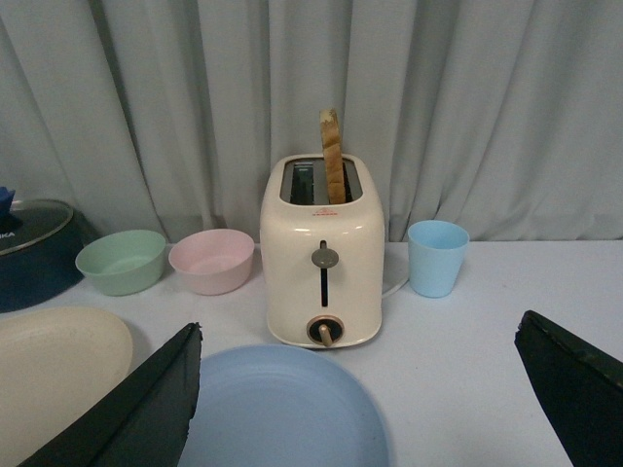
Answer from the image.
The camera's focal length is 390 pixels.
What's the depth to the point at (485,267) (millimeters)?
Around 576 millimeters.

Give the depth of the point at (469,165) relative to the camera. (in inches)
Depth: 21.1 inches.

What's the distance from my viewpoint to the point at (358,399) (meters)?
The depth is 0.363 meters.

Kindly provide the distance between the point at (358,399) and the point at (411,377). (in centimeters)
I get 7.5 centimeters.

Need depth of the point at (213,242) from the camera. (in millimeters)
Depth: 595 millimeters.

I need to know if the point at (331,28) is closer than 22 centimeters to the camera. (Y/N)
N

